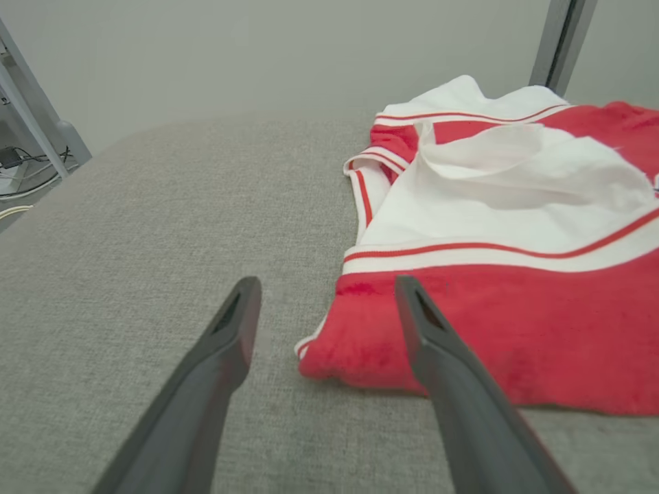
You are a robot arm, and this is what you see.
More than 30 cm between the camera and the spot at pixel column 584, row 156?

Nope.

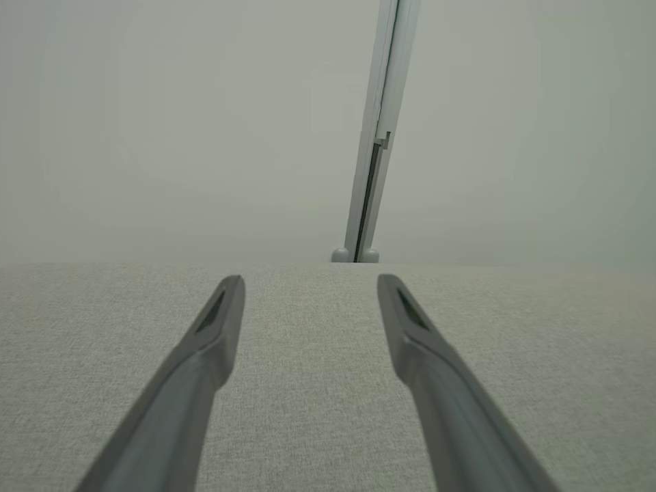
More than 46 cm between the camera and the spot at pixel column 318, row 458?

Nope.

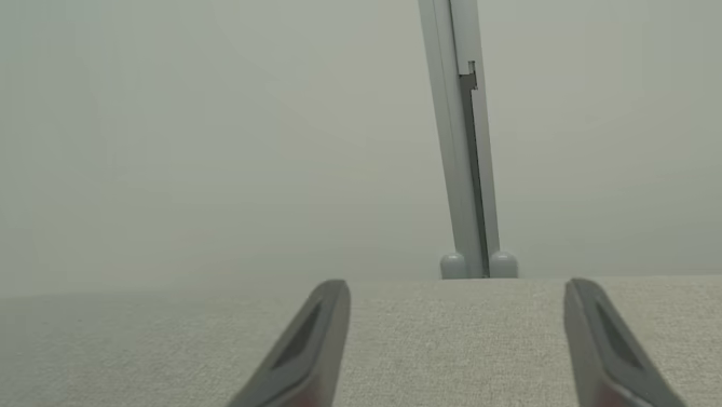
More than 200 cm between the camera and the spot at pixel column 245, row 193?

Nope.

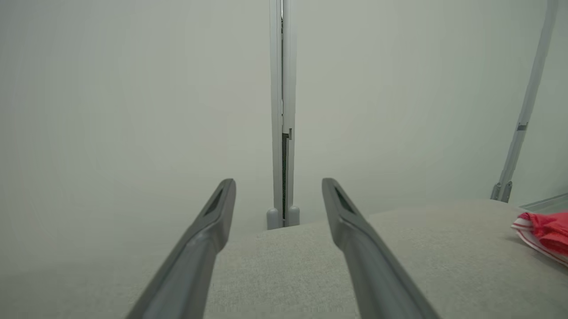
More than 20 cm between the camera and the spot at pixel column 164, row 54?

Yep.

